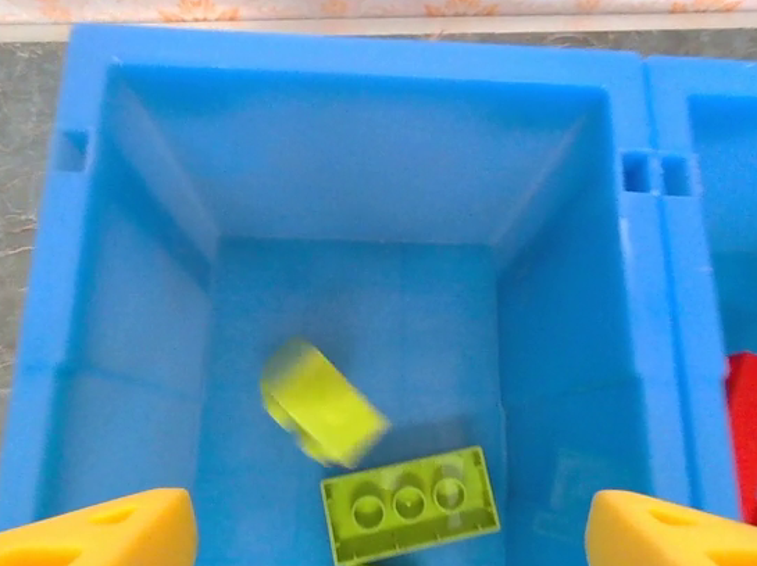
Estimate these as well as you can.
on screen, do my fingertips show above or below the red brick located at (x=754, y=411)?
Below.
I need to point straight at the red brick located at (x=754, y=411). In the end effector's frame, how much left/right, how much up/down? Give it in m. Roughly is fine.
Right by 0.14 metres, down by 0.05 metres.
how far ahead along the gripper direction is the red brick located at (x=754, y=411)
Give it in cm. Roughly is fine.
10 centimetres.
